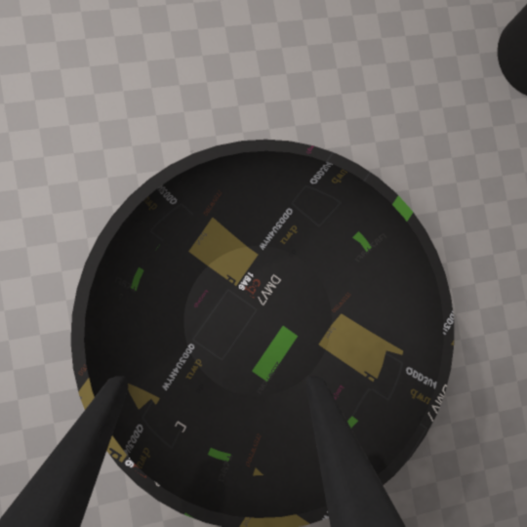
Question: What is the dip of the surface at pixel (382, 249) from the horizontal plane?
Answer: 49 deg

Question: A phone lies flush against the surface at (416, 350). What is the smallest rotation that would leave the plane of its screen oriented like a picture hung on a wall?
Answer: 33 deg

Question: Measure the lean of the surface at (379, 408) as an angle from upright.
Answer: 41 deg

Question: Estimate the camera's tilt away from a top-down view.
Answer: 10 deg

